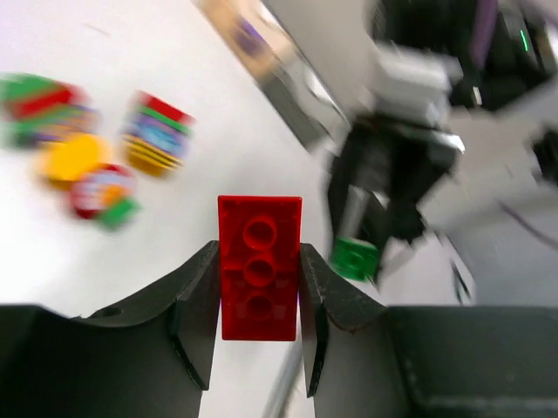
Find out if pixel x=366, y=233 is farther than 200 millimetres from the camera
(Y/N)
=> Y
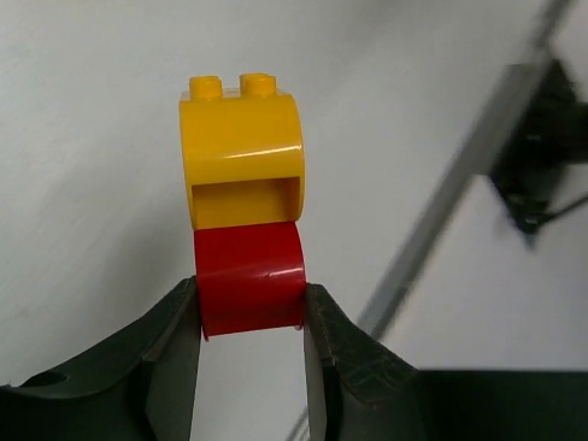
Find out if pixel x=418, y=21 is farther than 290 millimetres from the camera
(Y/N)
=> Y
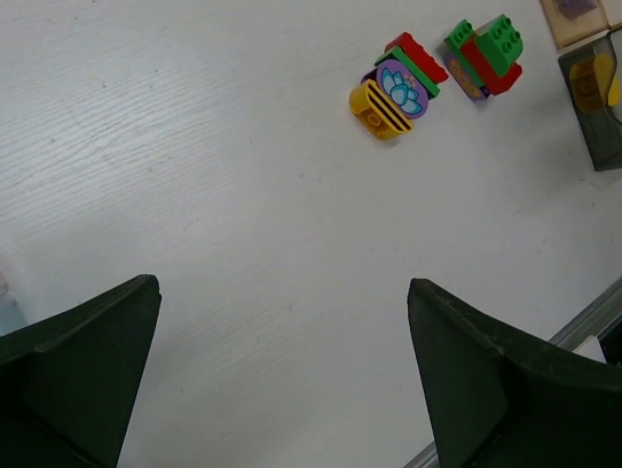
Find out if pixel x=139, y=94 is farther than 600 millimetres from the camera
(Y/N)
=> N
